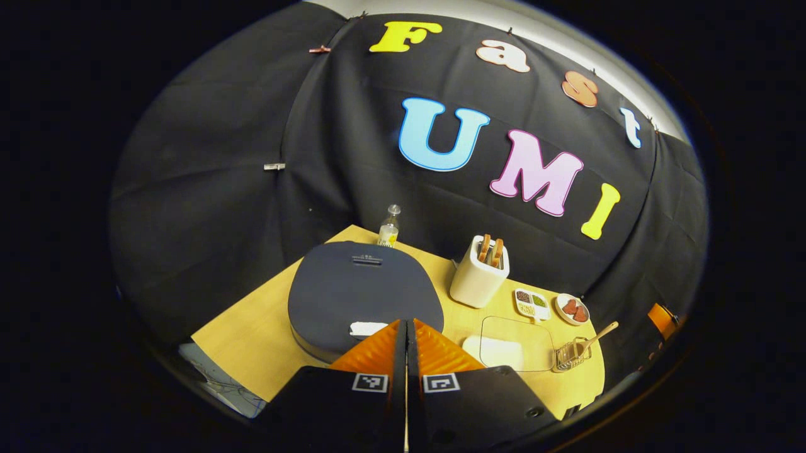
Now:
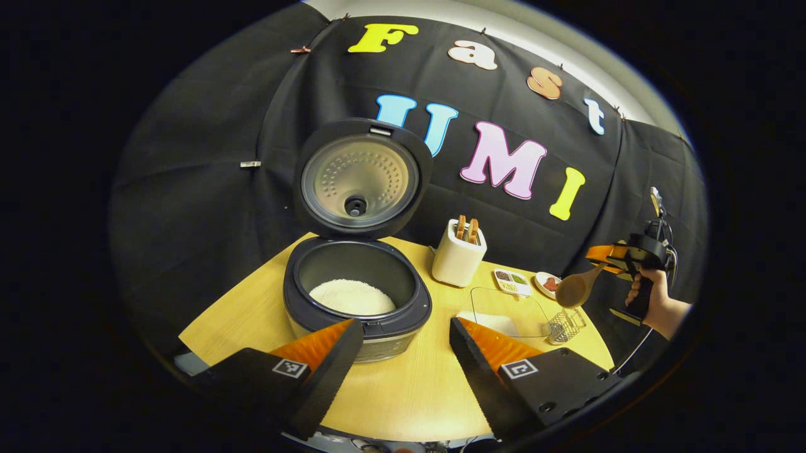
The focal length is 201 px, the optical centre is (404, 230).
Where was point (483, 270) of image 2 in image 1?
[503, 291]
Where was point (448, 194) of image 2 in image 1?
[476, 206]
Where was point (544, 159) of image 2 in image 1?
[580, 173]
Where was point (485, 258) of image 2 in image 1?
[508, 276]
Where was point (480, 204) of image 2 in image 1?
[509, 219]
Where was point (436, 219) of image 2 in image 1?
[461, 231]
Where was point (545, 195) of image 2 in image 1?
[578, 213]
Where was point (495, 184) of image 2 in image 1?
[526, 198]
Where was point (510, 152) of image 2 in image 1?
[544, 165]
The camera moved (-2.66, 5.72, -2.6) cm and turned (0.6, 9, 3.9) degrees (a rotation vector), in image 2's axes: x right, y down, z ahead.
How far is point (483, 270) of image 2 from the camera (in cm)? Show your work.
In image 1: (503, 291)
Lens distortion: too large to triangulate
Depth by eye ≈ 72.1 cm
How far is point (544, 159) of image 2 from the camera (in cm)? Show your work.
In image 1: (580, 173)
Lens distortion: too large to triangulate
Depth by eye ≈ 67.7 cm
